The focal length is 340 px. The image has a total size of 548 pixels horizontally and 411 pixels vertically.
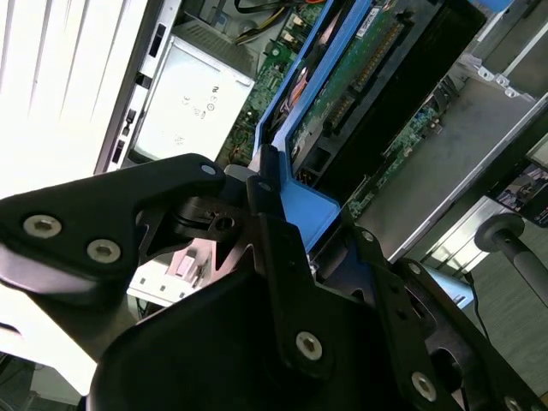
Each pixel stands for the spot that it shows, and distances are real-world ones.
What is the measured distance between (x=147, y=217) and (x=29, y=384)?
2.727 m

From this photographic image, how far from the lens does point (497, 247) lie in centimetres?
57.7

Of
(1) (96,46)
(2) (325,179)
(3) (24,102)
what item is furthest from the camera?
(3) (24,102)

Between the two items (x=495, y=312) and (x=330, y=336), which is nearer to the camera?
(x=330, y=336)

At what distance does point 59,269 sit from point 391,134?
0.111 m

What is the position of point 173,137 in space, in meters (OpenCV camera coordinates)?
(-0.097, -0.064, 0.327)

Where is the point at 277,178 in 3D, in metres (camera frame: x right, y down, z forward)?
(0.002, -0.010, 0.134)

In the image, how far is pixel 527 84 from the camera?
0.998 ft

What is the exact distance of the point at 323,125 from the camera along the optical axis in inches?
5.25

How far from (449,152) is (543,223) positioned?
0.297 m

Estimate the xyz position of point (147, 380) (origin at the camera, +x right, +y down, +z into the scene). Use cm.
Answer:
(-2.0, 2.8, 5.4)

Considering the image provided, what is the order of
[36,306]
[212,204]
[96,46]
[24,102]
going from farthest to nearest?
[24,102]
[96,46]
[212,204]
[36,306]

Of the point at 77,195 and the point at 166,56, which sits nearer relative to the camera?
the point at 77,195

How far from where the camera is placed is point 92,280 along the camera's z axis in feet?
0.204

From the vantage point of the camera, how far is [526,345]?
7.151 feet

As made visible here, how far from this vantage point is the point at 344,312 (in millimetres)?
85

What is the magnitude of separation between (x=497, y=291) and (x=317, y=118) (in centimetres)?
224.3

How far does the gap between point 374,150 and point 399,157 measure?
394mm

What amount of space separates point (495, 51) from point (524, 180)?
216mm

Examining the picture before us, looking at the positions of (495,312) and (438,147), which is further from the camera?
(495,312)

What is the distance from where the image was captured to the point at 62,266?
6.1 cm

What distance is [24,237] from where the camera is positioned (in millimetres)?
62

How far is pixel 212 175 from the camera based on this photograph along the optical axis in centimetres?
10.7
